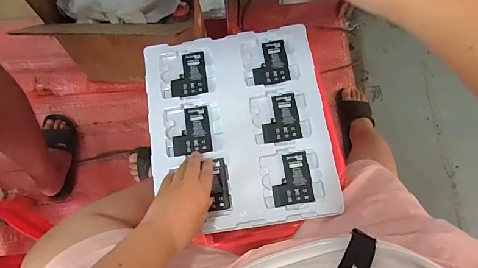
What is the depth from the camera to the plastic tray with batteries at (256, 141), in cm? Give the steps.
Edges: (227, 36), (256, 227)
Physical size across the line of sight ~ 30.9 cm
Apparent size = sqrt((256 - 227)**2 + (227 - 36)**2) = 193 px
Focal length ~ 350 px
Distance = focal length * physical size / apparent size = 350 * 30.9 / 193 = 56.0 cm
